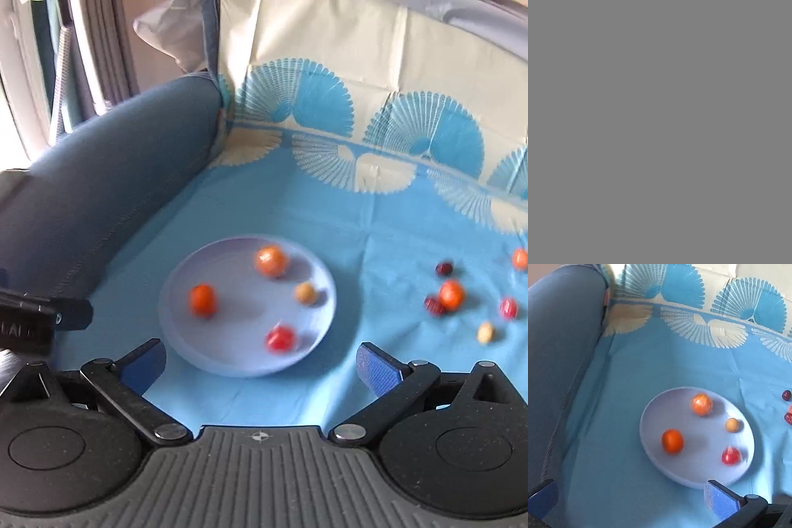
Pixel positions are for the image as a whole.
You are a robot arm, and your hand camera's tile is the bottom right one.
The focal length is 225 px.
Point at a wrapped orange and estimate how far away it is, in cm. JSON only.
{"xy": [702, 404], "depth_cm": 36.7}
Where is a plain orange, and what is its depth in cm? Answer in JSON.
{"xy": [672, 441], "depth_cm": 31.9}
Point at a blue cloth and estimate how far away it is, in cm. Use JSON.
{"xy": [624, 377], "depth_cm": 42.5}
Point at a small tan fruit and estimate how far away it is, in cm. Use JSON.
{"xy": [733, 425], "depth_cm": 35.1}
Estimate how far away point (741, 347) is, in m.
0.52
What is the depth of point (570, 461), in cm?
31.1
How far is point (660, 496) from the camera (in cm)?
29.6
